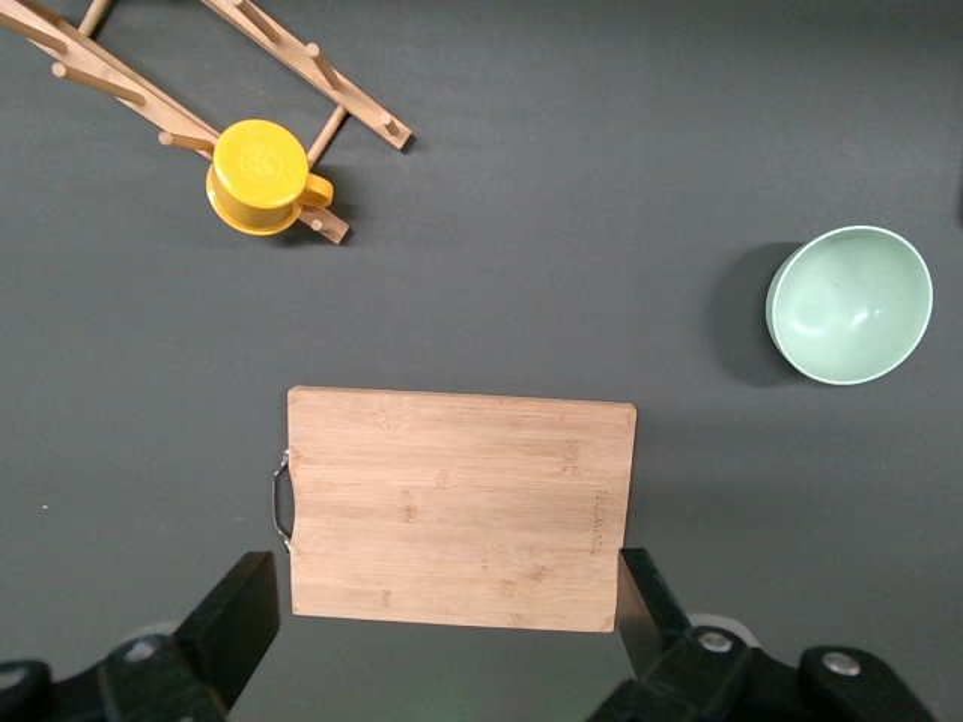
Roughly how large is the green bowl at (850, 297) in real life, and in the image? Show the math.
Real size ≈ 12.8 cm
Edge pixels: (809, 242), (892, 367)
Size in the image = sqrt((892 - 809)^2 + (367 - 242)^2) = 150 px
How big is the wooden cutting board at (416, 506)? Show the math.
Real size ≈ 32.2 cm
Edge pixels: (295, 500), (624, 518)
Size in the image = sqrt((624 - 295)^2 + (518 - 500)^2) = 329 px
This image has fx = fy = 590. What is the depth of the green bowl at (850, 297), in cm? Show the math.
Distance from the camera = focal length * real size / size in the image = 590 * 12.8 / 150 = 50.3 cm
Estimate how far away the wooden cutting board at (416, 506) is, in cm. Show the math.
Distance from the camera = focal length * real size / size in the image = 590 * 32.2 / 329 = 57.7 cm
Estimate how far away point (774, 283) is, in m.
0.501
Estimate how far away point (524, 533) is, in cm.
57.0
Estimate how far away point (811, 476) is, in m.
0.566
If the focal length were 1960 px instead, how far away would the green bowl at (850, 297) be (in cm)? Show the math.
Distance from the camera = focal length * real size / size in the image = 1960 * 12.8 / 150 = 167.3 cm
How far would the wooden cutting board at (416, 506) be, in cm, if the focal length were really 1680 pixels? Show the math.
Distance from the camera = focal length * real size / size in the image = 1680 * 32.2 / 329 = 164.4 cm
